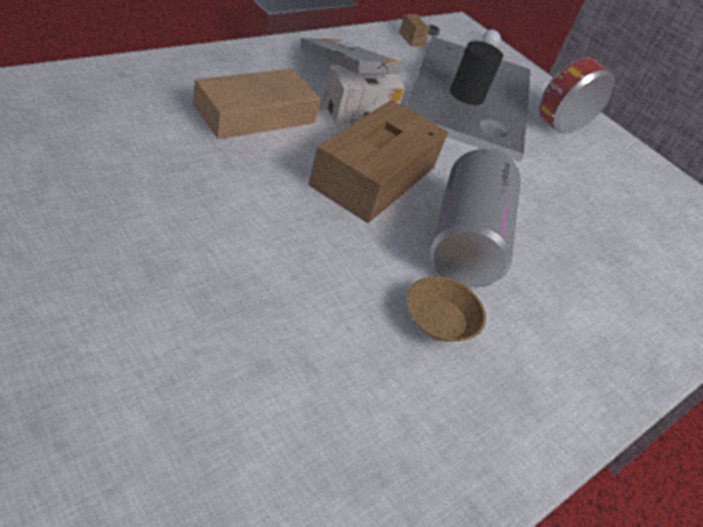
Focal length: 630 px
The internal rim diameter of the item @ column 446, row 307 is 60 mm.
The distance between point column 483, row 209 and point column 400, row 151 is 108 mm.
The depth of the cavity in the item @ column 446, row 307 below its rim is 13 mm.
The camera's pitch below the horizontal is 44 degrees.
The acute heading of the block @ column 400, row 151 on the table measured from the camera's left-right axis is 55 degrees.
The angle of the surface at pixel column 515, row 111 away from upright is 90 degrees.
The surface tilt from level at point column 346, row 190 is 90 degrees.
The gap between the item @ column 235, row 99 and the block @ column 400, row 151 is 56 mm.
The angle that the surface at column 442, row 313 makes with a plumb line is 90 degrees.
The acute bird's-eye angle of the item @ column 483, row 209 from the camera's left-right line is 75 degrees.
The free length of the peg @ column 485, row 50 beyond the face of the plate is 58 mm.
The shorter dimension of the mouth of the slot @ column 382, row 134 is 20 mm.
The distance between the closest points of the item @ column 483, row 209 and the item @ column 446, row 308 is 11 mm.
